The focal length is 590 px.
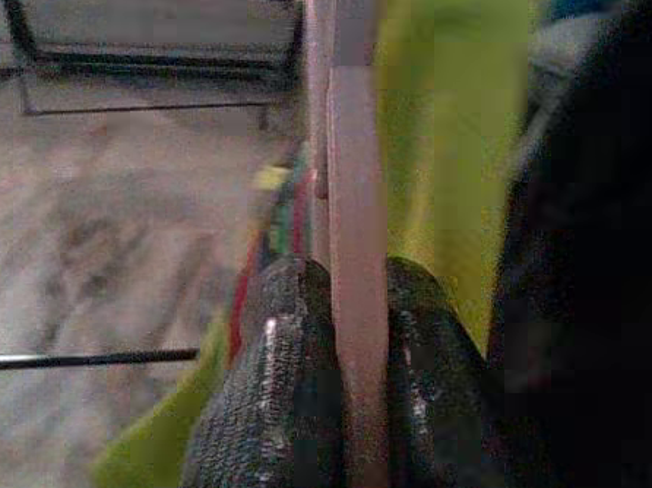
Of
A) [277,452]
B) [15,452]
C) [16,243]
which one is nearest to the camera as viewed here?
[277,452]

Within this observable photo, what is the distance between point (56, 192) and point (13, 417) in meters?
0.415

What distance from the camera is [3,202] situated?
949 millimetres

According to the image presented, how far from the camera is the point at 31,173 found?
1.011 metres

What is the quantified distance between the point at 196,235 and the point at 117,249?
0.129 metres

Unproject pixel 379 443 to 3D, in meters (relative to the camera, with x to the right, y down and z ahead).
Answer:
(0.006, 0.022, 0.066)

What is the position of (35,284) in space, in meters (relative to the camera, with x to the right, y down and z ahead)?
(-0.431, 0.060, 0.853)

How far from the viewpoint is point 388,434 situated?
0.066 metres

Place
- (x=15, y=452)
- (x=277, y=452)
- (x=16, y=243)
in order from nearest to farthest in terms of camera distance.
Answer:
(x=277, y=452) < (x=15, y=452) < (x=16, y=243)

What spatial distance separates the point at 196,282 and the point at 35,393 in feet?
0.905

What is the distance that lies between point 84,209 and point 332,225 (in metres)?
0.984

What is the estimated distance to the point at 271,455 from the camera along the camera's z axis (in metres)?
0.056

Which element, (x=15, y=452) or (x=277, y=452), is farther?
(x=15, y=452)

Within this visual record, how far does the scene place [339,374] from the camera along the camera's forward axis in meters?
0.068

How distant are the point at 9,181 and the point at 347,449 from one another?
42.35 inches

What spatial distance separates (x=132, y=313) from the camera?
85.1cm

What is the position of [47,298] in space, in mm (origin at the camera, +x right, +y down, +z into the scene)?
(-406, 80, 839)

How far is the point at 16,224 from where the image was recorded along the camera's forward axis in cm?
92.3

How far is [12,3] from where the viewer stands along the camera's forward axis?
102.8 centimetres

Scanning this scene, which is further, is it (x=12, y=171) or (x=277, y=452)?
(x=12, y=171)

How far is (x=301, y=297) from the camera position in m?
0.073

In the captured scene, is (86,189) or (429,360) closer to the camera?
(429,360)

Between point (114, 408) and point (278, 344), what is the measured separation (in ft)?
2.505
